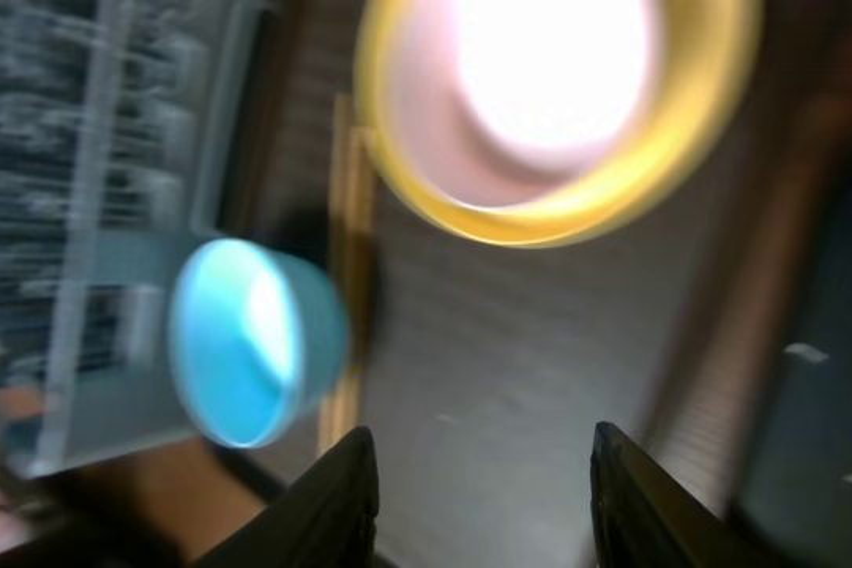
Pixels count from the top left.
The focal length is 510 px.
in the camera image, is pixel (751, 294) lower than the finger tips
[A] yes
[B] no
B
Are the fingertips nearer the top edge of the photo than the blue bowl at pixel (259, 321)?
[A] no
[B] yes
A
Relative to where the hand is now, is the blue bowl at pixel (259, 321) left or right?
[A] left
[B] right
A
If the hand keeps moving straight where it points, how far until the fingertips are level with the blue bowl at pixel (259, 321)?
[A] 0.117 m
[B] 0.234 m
B
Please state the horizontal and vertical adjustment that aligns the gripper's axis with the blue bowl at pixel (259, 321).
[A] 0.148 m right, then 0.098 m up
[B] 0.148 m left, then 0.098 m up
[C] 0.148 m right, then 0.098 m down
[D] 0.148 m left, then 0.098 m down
D
